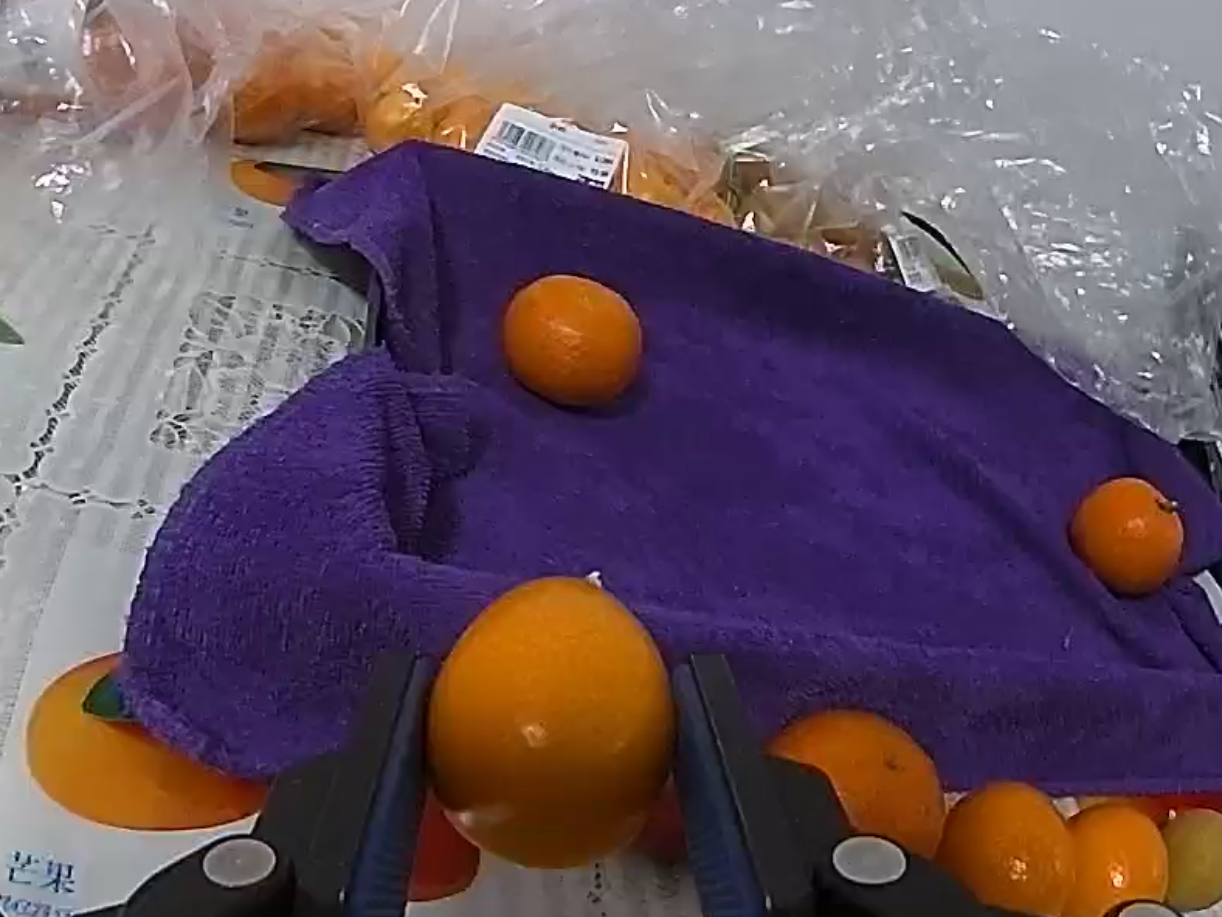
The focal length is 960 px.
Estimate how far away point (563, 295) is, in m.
0.267
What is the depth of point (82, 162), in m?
0.259
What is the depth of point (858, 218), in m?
0.402
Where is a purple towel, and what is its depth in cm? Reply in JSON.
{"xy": [836, 477], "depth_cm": 29.5}
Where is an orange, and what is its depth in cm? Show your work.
Position in the image: (551, 722)
Edge pixels: (427, 722), (672, 722)
Apparent size = 672 - 427 = 245 px
Real size ≈ 2.8 cm
Distance = focal length · real size / apparent size = 960 · 2.8 / 245 = 11.0 cm
